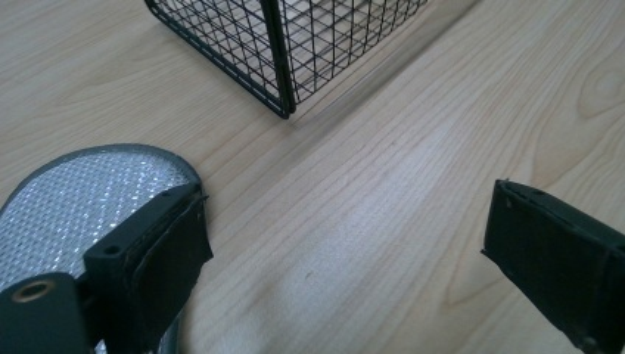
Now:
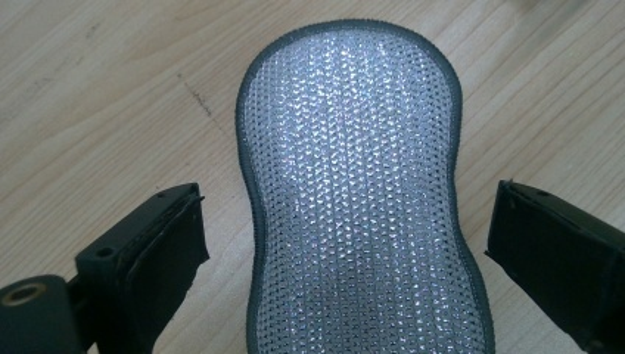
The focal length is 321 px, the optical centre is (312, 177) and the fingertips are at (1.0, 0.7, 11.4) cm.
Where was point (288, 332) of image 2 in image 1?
out of view
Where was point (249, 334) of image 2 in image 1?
out of view
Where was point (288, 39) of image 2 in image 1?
[61, 160]
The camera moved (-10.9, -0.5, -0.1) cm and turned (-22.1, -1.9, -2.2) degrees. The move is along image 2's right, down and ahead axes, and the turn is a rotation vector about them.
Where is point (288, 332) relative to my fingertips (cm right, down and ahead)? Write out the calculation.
Same point in image 1: out of view, so can't triangulate
Depth ≈ 12.8 cm
Right of the camera = (x - centre x) · depth / focal length = (288 - 312) · 12.8 / 321 = -1.0 cm
Down from the camera = (y - centre y) · depth / focal length = (332 - 177) · 12.8 / 321 = 6.2 cm
Offset = (right, down, depth) - fingertips = (-1.0, 6.2, 12.8) - (1.0, 0.7, 11.4) = (-2.0, 5.5, 1.4) cm
Would closing now pinch that exact spot? no
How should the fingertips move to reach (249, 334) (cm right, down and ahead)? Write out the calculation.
Same point in image 1: out of view, so can't triangulate
Depth ≈ 13.2 cm
Right of the camera = (x - centre x) · depth / focal length = (249 - 312) · 13.2 / 321 = -2.6 cm
Down from the camera = (y - centre y) · depth / focal length = (334 - 177) · 13.2 / 321 = 6.5 cm
Offset = (right, down, depth) - fingertips = (-2.6, 6.5, 13.2) - (1.0, 0.7, 11.4) = (-3.6, 5.8, 1.8) cm
Would closing now pinch that exact spot? no
